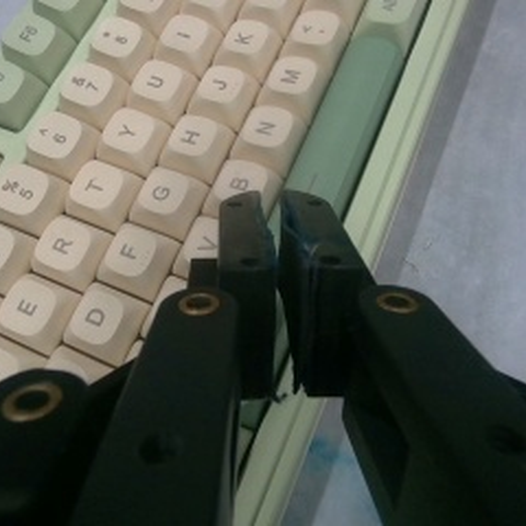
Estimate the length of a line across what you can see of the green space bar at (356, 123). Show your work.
True size: about 1.7 cm
Opposite edges: (320, 109), (377, 132)
Apparent size = sqrt((377 - 320)^2 + (132 - 109)^2) = 61 px
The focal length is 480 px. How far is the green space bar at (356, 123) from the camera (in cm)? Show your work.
Depth = focal length * true size / apparent size = 480 * 1.7 / 61 = 13.4 cm
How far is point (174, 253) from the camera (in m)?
0.128
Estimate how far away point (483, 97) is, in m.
0.160
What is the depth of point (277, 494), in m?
0.109
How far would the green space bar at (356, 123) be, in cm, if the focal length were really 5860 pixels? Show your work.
Depth = focal length * true size / apparent size = 5860 * 1.7 / 61 = 163.3 cm
